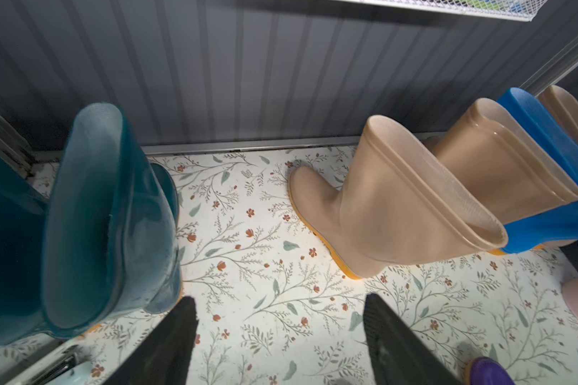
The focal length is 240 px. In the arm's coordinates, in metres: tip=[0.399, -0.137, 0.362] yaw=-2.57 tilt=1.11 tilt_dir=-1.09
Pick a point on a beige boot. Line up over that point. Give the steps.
Beige boot: pixel (403, 216)
Where the gripper would land: (242, 344)
Offset right in the picture ≈ 0.172 m
Offset up in the picture ≈ 0.110 m
Picture right, in the arm's axes = (cos(yaw), sin(yaw)) = (cos(-2.57), sin(-2.57)) = (-0.841, -0.541)
Picture up, in the arm's axes = (-sin(yaw), cos(yaw)) = (0.541, -0.841)
Move = offset right · picture right + offset up · picture up = 0.172 · (-0.841, -0.541) + 0.110 · (0.541, -0.841) = (-0.085, -0.186) m
Target = tip + move = (0.399, -0.137) + (-0.085, -0.186) = (0.314, -0.323) m
Distance to move = √((-0.085)² + (-0.186)²) = 0.205 m
Lined up to begin with (within 0.02 m)? 0.205 ≥ 0.02, so no
